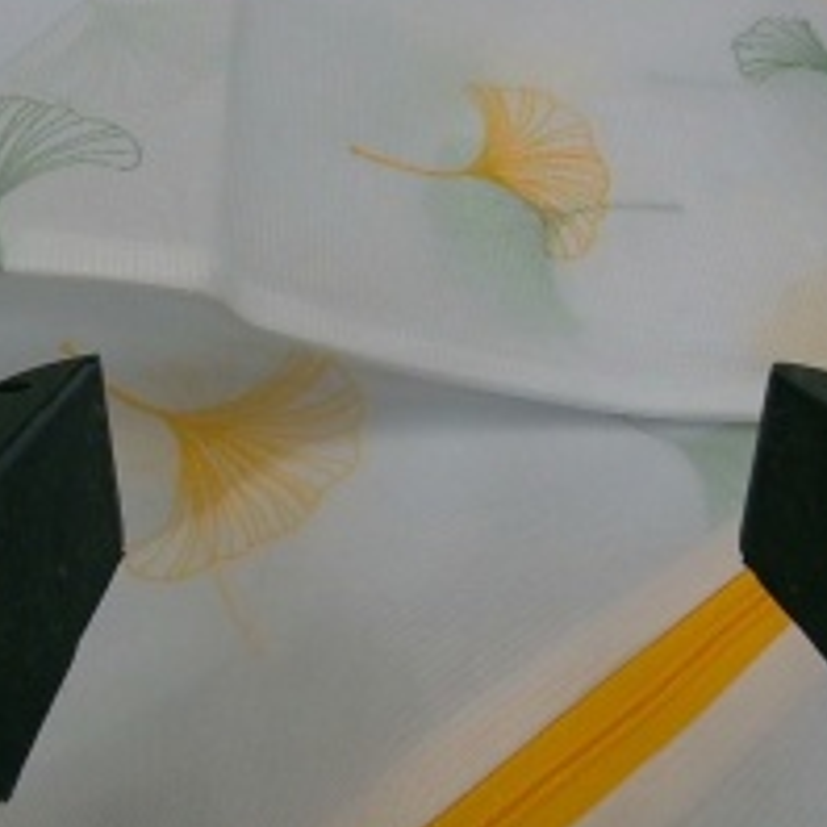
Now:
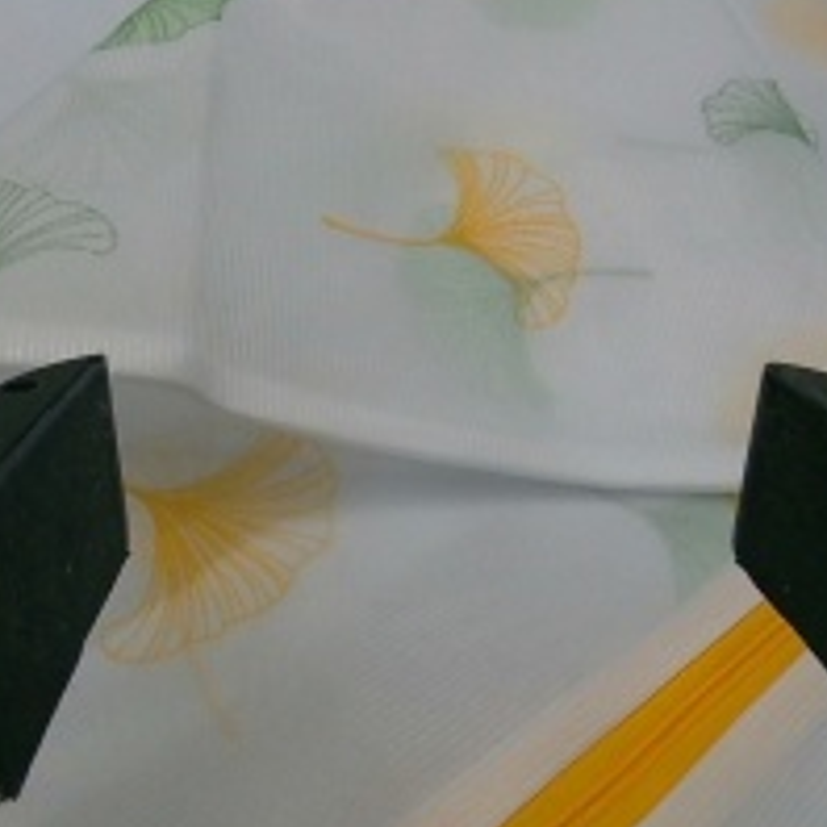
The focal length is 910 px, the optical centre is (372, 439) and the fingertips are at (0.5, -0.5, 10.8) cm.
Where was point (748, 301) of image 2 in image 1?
[781, 235]
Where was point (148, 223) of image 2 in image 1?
[173, 141]
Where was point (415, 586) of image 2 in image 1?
[442, 509]
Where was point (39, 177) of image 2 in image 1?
[63, 95]
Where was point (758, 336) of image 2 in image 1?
[791, 269]
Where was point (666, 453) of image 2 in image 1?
[697, 383]
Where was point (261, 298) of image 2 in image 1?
[285, 226]
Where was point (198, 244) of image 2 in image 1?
[224, 162]
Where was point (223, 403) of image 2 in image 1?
[250, 318]
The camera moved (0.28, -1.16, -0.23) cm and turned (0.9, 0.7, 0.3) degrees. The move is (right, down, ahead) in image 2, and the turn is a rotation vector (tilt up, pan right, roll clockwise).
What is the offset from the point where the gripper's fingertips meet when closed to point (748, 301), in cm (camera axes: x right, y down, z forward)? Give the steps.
In image 1: (781, 235)
Lens distortion: small
Corrected for the turn = (781, 235) rotated by (-0.9, -0.7, -0.3) degrees = (765, 249)
Shift in y = 249 − 301 = -52 px
Pixels from centre = 249 − 439 = -190 px
Depth = (focal length × move down − pixels from centre × move ahead) / shift = (910 × (-1.16) − (-190) × (-0.23)) / (-52) = (-1055.6 − 43.7) / (-52) = -1099.3 / (-52) = 21.1 cm
Right of the camera = (x − centre x) × depth / focal length = (748 − 372) × 21.1 / 910 = 8.7 cm
Down from the camera = (y − centre y) × depth / focal length = (301 − 439) × 21.1 / 910 = -3.2 cm
From the fingertips = (right, down, depth) − fingertips = (8.7, -3.2, 21.1) − (0.5, -0.5, 10.8) = (8.2, -2.7, 10.3) cm
If I closed now, would that point be between the fingertips? no
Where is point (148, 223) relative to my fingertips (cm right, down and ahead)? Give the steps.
In image 1: (173, 141)
Lens distortion: small
Corrected for the turn = (173, 141) rotated by (-0.9, -0.7, -0.3) degrees = (161, 157)
Shift in y = 157 − 223 = -66 px
Pixels from centre = 157 − 439 = -282 px
Depth = (focal length × move down − pixels from centre × move ahead) / shift = (910 × (-1.16) − (-282) × (-0.23)) / (-66) = (-1055.6 − 64.86) / (-66) = -1120.46 / (-66) = 17.0 cm
Right of the camera = (x − centre x) × depth / focal length = (148 − 372) × 17.0 / 910 = -4.2 cm
Down from the camera = (y − centre y) × depth / focal length = (223 − 439) × 17.0 / 910 = -4.0 cm
From the fingertips = (right, down, depth) − fingertips = (-4.2, -4.0, 17.0) − (0.5, -0.5, 10.8) = (-4.7, -3.5, 6.2) cm
If I closed now, would that point be between the fingertips? no
